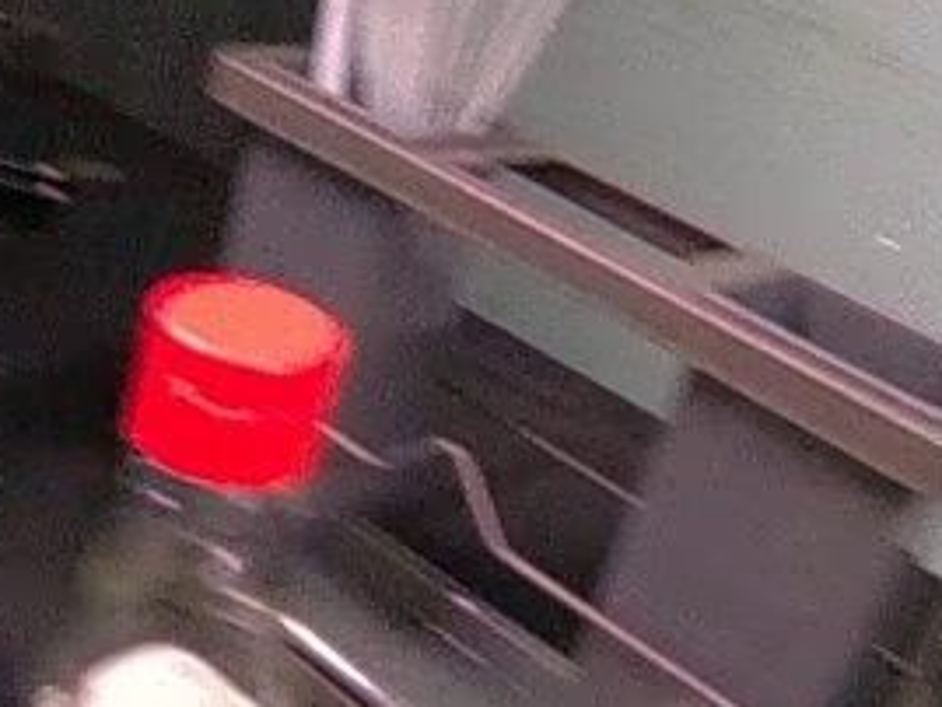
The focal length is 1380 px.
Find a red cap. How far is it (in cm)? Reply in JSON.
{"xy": [236, 358], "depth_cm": 20.0}
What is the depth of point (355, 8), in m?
0.39
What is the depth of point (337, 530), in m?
0.45
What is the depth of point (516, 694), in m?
0.41
